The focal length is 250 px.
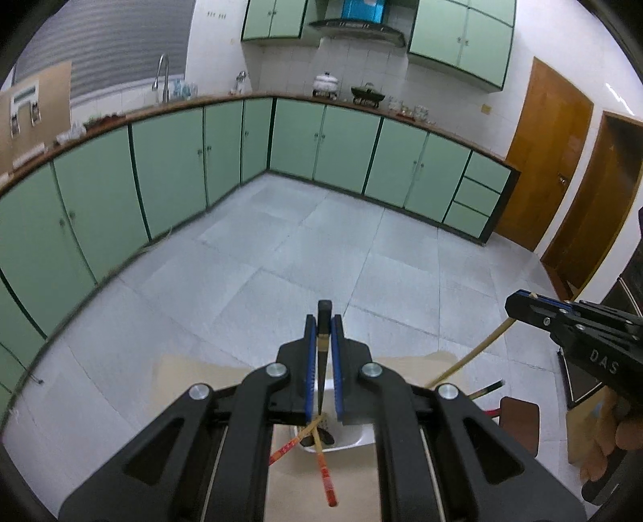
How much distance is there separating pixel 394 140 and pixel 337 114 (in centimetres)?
49.1

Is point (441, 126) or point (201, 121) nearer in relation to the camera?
point (201, 121)

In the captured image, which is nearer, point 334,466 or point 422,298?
point 334,466

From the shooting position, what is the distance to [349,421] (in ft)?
0.222

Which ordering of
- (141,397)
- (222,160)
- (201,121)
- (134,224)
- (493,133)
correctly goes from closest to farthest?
1. (141,397)
2. (134,224)
3. (201,121)
4. (222,160)
5. (493,133)

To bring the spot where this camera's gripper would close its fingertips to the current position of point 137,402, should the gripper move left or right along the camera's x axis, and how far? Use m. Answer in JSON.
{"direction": "left", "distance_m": 0.689}

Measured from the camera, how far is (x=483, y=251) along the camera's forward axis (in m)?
1.831

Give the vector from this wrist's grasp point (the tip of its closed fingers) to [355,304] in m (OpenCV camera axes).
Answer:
(0.157, 0.164, 1.059)

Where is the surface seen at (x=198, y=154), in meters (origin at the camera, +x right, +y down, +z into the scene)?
(-0.763, -0.668, 1.272)

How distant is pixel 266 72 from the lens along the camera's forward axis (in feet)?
6.668

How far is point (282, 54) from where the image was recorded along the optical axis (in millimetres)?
1865

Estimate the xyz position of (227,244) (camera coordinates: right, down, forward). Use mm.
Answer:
(-558, -113, 1368)

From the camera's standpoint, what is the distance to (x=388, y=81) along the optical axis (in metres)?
1.776

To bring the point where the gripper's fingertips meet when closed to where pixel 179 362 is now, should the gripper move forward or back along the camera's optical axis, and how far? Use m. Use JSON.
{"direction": "forward", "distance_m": 0.212}

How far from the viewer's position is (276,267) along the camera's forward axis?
1.295 meters

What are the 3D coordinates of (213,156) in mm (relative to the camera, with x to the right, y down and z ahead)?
(-721, -709, 1409)

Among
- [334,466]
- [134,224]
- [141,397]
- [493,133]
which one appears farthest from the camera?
[493,133]

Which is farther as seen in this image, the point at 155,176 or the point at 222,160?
the point at 222,160

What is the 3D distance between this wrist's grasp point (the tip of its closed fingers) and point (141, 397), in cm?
96.3

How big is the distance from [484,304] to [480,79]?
1.687 metres

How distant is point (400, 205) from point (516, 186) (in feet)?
4.479

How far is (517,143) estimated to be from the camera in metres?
1.619

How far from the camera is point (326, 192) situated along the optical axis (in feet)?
6.847

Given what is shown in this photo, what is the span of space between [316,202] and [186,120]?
3.812ft

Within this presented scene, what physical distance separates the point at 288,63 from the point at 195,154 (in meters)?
1.626

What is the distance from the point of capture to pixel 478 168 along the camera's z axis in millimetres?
1525

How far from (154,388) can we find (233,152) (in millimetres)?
1700
